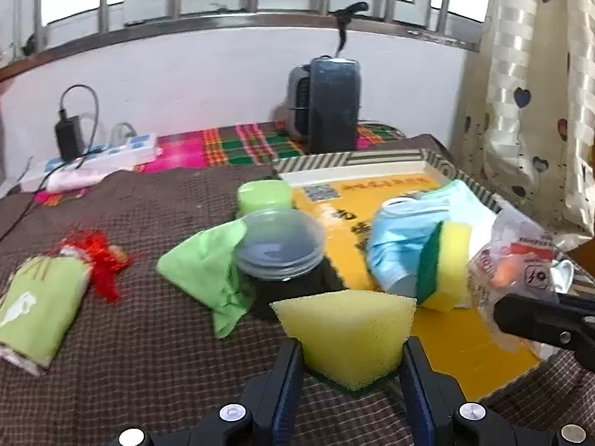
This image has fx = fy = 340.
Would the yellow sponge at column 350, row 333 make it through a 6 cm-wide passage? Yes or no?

yes

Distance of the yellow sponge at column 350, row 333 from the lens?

10.1 cm

